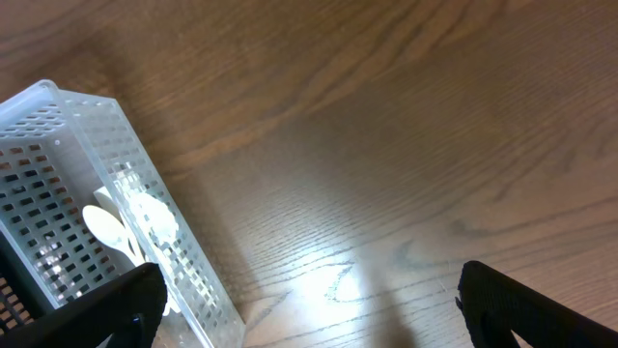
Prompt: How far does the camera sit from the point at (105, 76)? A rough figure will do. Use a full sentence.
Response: The camera is separated from the point at (105, 76) by 34 centimetres.

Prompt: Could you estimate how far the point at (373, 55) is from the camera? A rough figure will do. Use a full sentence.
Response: From the lens, the point at (373, 55) is about 32 centimetres away.

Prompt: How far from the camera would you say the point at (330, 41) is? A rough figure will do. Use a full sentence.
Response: Judging by eye, the point at (330, 41) is 32 centimetres from the camera.

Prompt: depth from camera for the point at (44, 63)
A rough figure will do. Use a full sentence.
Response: In camera coordinates, the point at (44, 63) has a depth of 34 centimetres.

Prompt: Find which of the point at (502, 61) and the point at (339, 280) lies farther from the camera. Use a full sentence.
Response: In terms of distance to the camera, between the point at (502, 61) and the point at (339, 280) the larger belongs to the point at (339, 280).

